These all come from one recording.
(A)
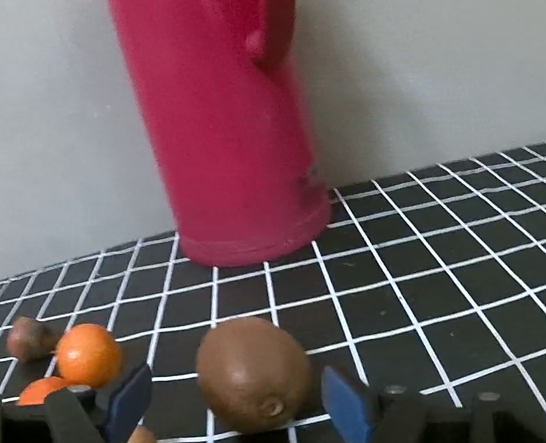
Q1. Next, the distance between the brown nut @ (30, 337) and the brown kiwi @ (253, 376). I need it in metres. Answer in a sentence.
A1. I get 0.179 metres.

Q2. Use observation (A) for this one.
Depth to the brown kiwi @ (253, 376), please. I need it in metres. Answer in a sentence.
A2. It's roughly 0.158 metres from the lens.

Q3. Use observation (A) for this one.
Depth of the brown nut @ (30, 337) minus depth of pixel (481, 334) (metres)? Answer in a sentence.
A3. My estimate is 0.043 metres.

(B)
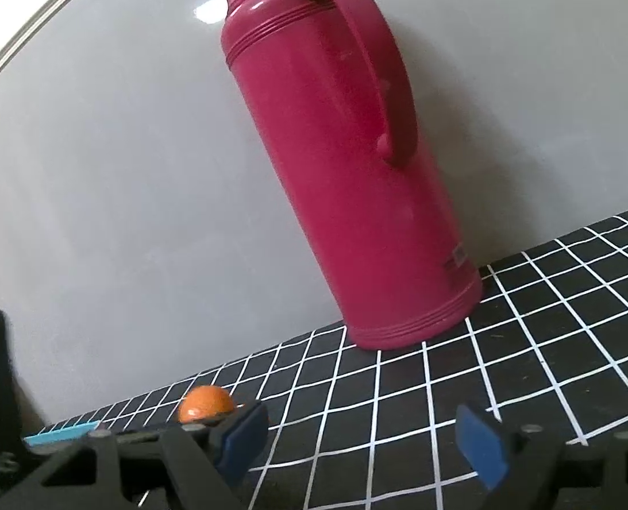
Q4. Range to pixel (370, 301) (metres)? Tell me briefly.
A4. 0.337 metres.

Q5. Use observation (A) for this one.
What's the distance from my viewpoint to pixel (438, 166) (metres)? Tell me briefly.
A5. Roughly 0.421 metres.

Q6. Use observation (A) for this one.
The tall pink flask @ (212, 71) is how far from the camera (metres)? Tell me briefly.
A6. Estimated at 0.267 metres.

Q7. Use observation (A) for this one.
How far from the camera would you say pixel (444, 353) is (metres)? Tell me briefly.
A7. 0.199 metres.

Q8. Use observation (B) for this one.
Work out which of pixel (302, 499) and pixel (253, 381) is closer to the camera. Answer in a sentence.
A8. Pixel (302, 499) is closest.

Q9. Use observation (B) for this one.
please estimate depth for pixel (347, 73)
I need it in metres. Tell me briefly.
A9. Roughly 0.290 metres.

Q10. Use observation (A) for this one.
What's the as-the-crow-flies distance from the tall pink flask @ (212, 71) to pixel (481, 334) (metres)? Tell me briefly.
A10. Just about 0.224 metres.

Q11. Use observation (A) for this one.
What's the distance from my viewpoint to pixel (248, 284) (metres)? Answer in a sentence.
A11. I'd estimate 0.296 metres.

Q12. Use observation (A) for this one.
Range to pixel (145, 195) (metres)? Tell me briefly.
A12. Somewhere near 0.417 metres.

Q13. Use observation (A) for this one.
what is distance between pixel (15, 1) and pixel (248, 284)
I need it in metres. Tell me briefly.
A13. Looks like 0.355 metres.

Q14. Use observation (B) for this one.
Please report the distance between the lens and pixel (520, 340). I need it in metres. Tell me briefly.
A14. Close to 0.266 metres.

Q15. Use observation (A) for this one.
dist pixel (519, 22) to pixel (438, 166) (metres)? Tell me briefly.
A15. Roughly 0.199 metres.

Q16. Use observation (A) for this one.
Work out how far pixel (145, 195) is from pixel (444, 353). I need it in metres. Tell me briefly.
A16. Looks like 0.318 metres.

